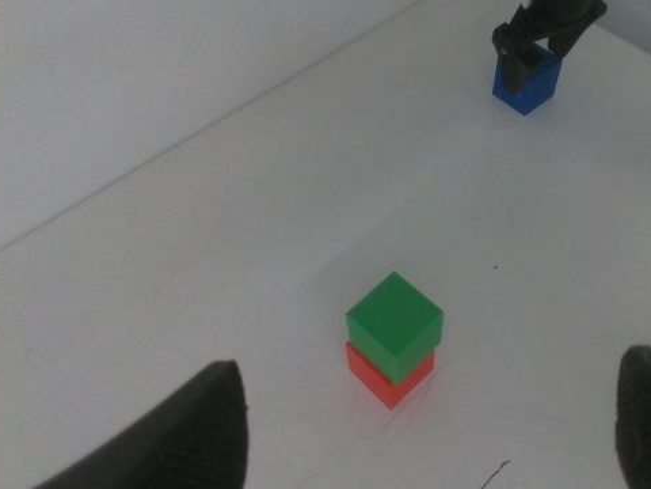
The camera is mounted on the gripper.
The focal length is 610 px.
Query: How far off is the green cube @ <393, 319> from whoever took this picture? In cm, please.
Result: 44 centimetres
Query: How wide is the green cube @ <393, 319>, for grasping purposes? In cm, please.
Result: 6 centimetres
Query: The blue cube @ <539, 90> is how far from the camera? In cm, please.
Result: 69 centimetres
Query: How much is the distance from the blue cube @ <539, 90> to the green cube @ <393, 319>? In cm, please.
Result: 37 centimetres
